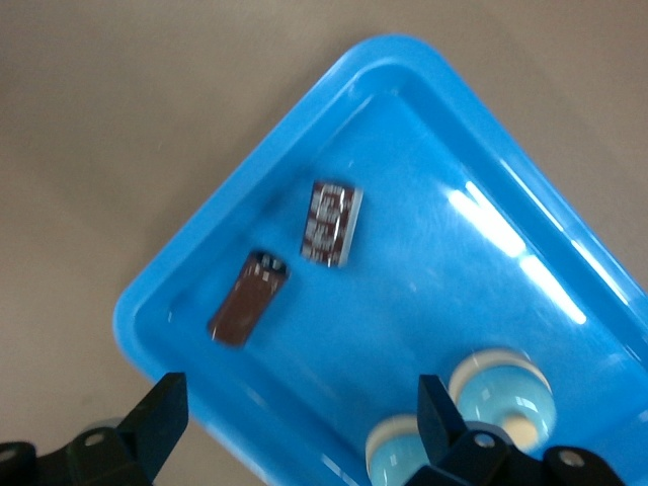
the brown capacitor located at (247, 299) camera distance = 23.9 cm
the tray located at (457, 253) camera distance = 24.9 cm
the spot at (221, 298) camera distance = 27.0 cm
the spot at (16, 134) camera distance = 25.5 cm
